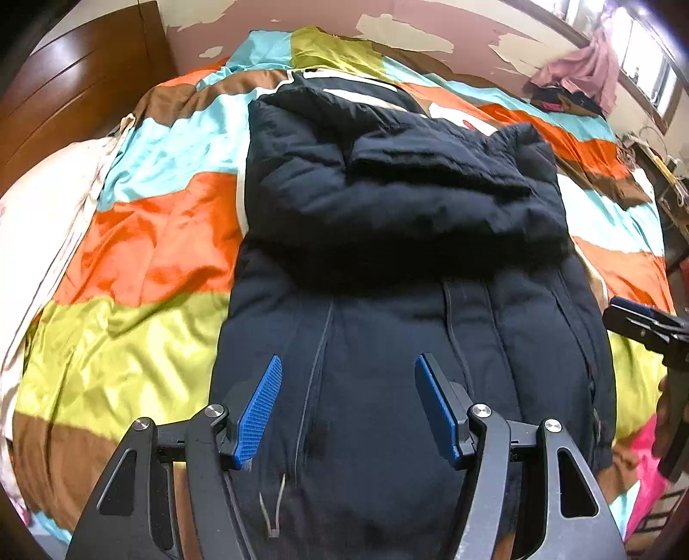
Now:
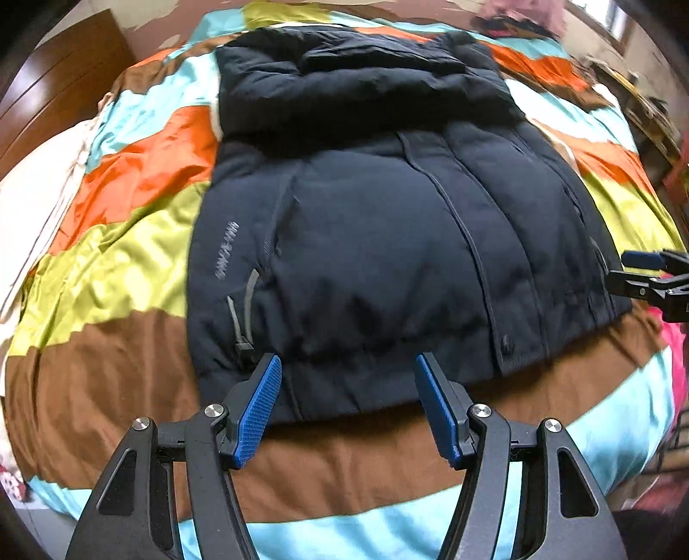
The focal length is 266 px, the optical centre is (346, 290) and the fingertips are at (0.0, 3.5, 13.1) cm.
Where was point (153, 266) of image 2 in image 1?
[168, 393]
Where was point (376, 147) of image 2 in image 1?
[417, 300]
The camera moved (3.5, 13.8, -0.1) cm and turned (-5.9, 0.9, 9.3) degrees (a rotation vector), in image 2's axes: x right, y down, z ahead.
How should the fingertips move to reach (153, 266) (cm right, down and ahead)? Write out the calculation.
Same point in image 1: (168, 393)
Lens distortion: too large to triangulate
Depth ≈ 23.1 cm
Right of the camera ≈ -20.9 cm
Down from the camera ≈ -2.6 cm
From the fingertips = (right, down, depth) − fingertips = (-20.9, -2.6, 23.1) − (0.0, 3.5, 13.1) = (-20.9, -6.1, 10.0) cm
If I closed now, would that point be between the fingertips? no
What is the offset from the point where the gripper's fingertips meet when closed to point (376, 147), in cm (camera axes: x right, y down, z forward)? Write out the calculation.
Same point in image 1: (417, 300)
Lens distortion: too large to triangulate
Depth ≈ 27.2 cm
Right of the camera ≈ 3.4 cm
Down from the camera ≈ -16.4 cm
From the fingertips = (right, down, depth) − fingertips = (3.4, -16.4, 27.2) − (0.0, 3.5, 13.1) = (3.4, -19.9, 14.1) cm
If I closed now, would that point be between the fingertips? no
